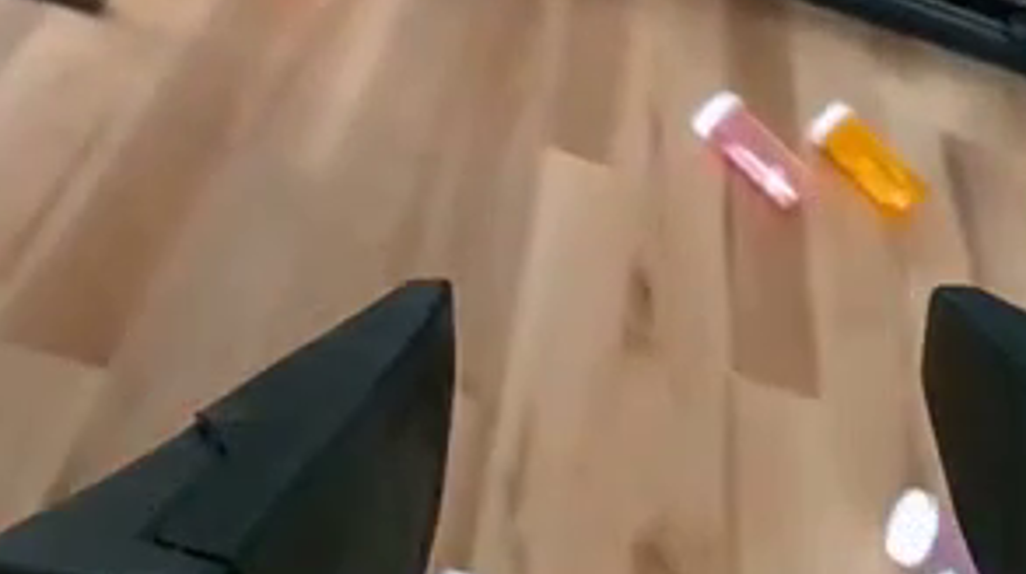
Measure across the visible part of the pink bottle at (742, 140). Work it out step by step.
Real size ≈ 6.4 cm
Edge pixels: (705, 103), (799, 197)
Size in the image = √((799 - 705)² + (197 - 103)²) = 133 px
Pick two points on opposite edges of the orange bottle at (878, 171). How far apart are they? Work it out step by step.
Real size ≈ 6.4 cm
Edge pixels: (821, 113), (912, 205)
Size in the image = √((912 - 821)² + (205 - 113)²) = 129 px
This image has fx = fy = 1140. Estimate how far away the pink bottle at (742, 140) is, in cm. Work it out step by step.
Distance = focal length · real size / size in the image = 1140 · 6.4 / 133 = 54.9 cm
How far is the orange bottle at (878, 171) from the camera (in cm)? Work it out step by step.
Distance = focal length · real size / size in the image = 1140 · 6.4 / 129 = 56.6 cm
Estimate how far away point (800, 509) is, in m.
0.42
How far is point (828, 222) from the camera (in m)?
0.55
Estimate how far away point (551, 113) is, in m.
0.54
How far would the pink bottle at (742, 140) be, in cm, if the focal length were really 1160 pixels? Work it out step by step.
Distance = focal length · real size / size in the image = 1160 · 6.4 / 133 = 55.8 cm
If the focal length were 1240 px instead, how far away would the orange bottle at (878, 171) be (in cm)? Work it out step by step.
Distance = focal length · real size / size in the image = 1240 · 6.4 / 129 = 61.5 cm
